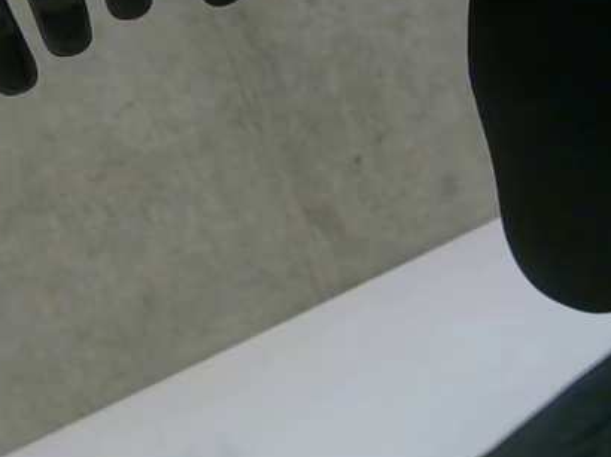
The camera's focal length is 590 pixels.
Check: pixel (6, 125) nearer than 100 cm to camera? (Y/N) Y.
Say the depth of pixel (468, 218). (Unit: centimeters) 81.6
Could you work out the distance between pixel (6, 125) and pixel (467, 411) (centimeters)? 53.0
From this vantage point, how far off is pixel (467, 411) (centimeters)? 46.8
Give the depth of pixel (333, 125) relative to the camera. (Unit: centimeters) 72.9
depth from camera for pixel (84, 368)
(Unit: centimeters) 66.9
distance camera pixel (155, 171)
(Unit: centimeters) 66.2
